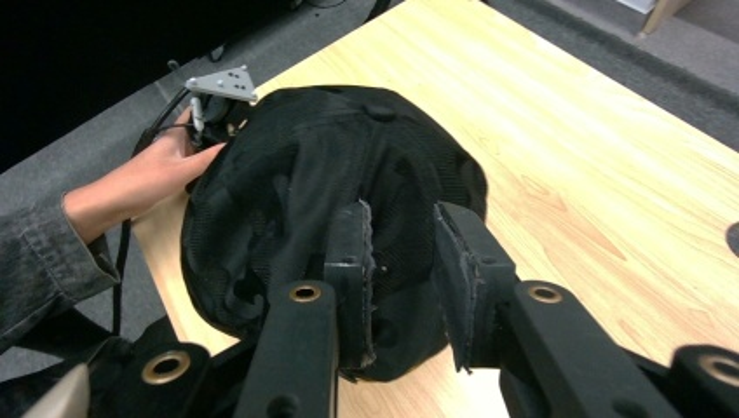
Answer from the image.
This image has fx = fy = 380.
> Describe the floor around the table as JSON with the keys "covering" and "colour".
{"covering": "carpet", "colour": "grey"}
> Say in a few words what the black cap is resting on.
a light wooden tabletop
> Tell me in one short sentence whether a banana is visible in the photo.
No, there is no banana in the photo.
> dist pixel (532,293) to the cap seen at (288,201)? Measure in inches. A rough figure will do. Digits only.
4
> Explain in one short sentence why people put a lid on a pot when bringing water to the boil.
A lid traps heat, so the water boils sooner.
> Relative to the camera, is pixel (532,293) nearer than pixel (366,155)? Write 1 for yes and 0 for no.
1
